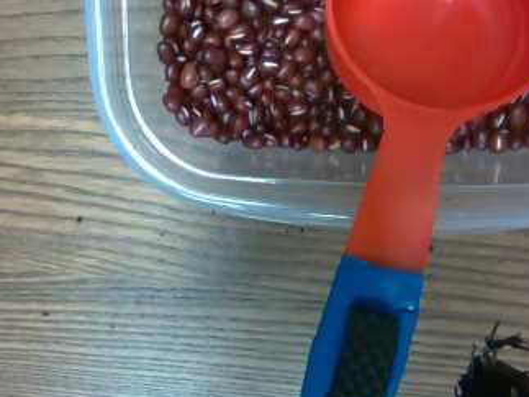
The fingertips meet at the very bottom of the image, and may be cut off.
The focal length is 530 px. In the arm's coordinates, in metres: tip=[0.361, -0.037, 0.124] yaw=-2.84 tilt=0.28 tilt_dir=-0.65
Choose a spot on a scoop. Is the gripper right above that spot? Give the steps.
Scoop: pixel (447, 7)
Spot straight below the gripper: (259, 206)
Gap right in the image ~ 0.059 m
Gap up in the image ~ 0.074 m
Image right, in the arm's axes = (cos(yaw), sin(yaw)) = (cos(-2.84), sin(-2.84)) = (-0.955, -0.297)
Image up, in the arm's axes = (-sin(yaw), cos(yaw)) = (0.297, -0.955)
Move = gap right * image right + gap up * image up = 0.059 * (-0.955, -0.297) + 0.074 * (0.297, -0.955) = (-0.034, -0.088) m
Goal = tip + move = (0.361, -0.037) + (-0.034, -0.088) = (0.327, -0.125) m
Length of the move = sqrt((-0.034)**2 + (-0.088)**2) = 0.094 m
Lined up (within 0.02 m)? 0.094 >= 0.02, so no
